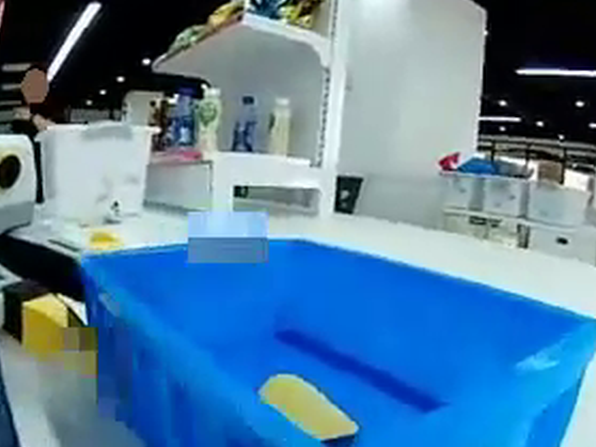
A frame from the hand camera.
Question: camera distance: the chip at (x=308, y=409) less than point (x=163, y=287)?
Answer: yes

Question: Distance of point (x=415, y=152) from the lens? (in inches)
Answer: The depth is 119.5 inches.

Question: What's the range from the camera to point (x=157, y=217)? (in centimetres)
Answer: Estimated at 111.3 centimetres.

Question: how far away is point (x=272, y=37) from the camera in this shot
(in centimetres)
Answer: Its depth is about 117.1 centimetres.

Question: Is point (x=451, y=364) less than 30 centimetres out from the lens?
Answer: yes

